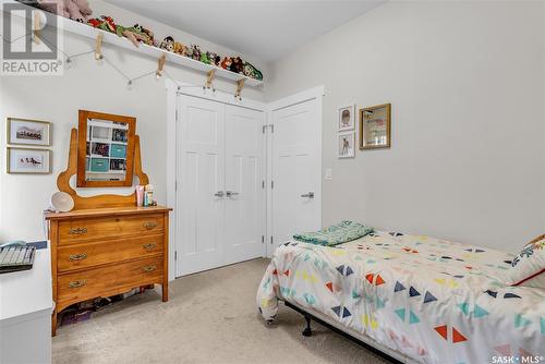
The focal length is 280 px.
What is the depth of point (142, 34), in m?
2.711
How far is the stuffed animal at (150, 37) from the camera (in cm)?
274.1
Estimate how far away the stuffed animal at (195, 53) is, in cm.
307.9
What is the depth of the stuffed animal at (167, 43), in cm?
285.4
